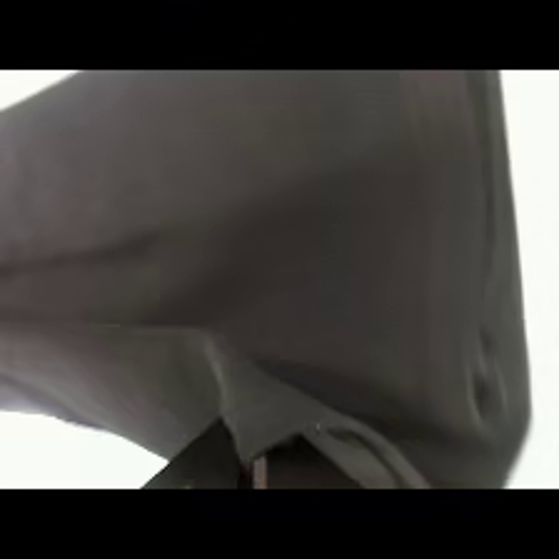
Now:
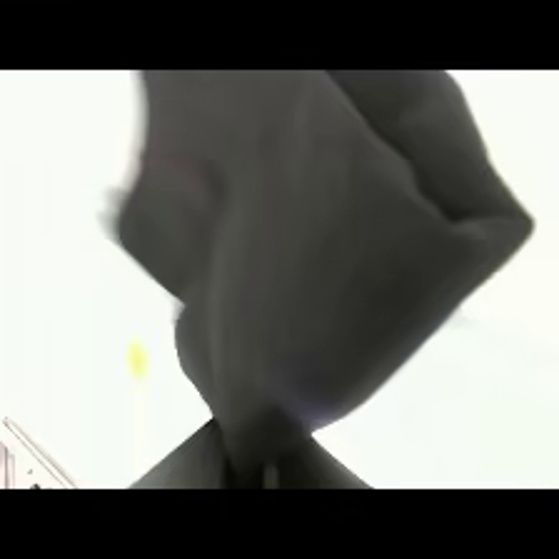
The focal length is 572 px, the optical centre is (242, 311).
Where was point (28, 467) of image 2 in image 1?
out of view
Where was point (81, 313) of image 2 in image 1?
out of view
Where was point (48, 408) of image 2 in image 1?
out of view
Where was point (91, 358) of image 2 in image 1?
out of view
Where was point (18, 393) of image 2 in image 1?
out of view
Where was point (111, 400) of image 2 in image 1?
out of view
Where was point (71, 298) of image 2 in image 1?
out of view
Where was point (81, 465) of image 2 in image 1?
out of view
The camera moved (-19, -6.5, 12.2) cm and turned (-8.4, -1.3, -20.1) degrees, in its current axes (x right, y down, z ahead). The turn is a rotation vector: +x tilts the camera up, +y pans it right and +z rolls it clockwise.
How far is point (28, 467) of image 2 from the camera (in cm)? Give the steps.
In image 1: out of view, so can't triangulate
Estimated depth ≈ 72.1 cm
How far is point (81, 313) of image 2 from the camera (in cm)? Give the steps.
In image 1: out of view, so can't triangulate
Estimated depth ≈ 54.2 cm
